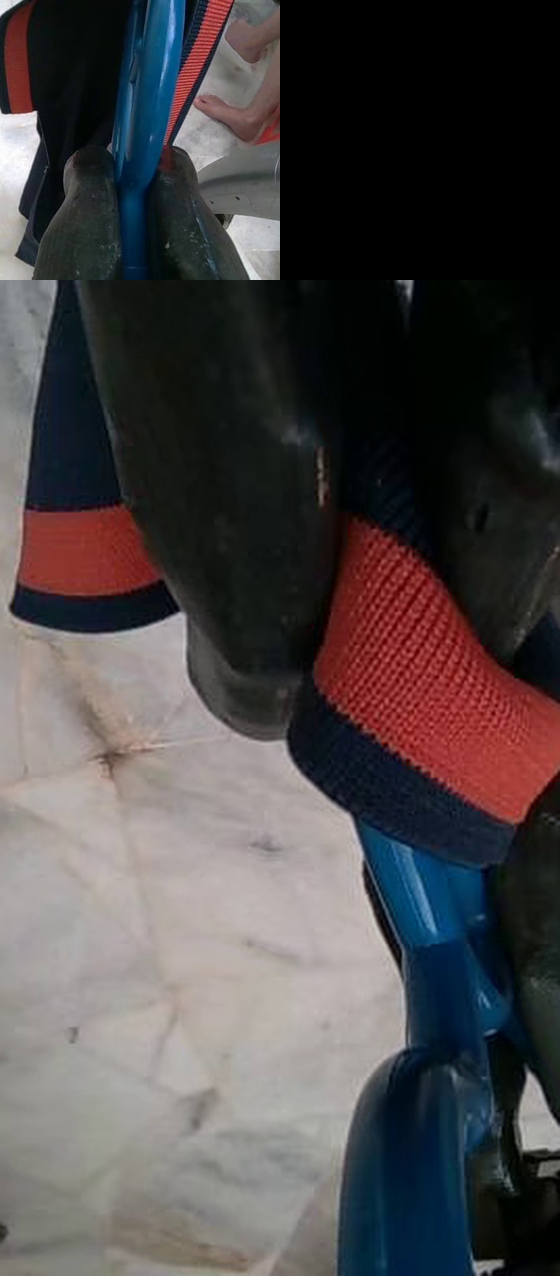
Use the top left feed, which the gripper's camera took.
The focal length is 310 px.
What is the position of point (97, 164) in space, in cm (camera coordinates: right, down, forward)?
(-1.1, 0.6, 7.6)

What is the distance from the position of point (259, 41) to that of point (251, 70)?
122 millimetres

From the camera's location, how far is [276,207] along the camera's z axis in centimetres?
36.2

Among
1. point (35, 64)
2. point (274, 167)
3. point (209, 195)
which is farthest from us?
point (209, 195)

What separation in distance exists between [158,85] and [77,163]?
2.8cm

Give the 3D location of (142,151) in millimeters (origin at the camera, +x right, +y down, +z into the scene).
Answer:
(0, 3, 70)

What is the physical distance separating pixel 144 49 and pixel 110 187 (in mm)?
32

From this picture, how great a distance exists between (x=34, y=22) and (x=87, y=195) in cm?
10.1

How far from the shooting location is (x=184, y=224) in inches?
2.45

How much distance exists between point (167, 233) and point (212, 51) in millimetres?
58

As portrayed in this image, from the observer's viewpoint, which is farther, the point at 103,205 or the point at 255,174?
the point at 255,174

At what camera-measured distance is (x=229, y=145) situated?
1070 mm

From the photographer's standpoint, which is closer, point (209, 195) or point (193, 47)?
point (193, 47)

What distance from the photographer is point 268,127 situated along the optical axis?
1.051m

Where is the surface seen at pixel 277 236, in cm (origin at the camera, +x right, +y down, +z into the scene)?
(41.5, 29.7, 97.7)

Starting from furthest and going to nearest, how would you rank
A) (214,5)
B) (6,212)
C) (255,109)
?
1. (255,109)
2. (6,212)
3. (214,5)

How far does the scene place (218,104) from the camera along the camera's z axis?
3.504ft

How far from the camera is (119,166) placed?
0.077 metres

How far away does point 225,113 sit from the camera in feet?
3.466

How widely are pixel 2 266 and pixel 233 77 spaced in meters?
1.012

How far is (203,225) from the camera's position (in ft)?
0.206

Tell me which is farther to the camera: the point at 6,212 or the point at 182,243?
the point at 6,212

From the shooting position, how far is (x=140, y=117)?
0.225ft
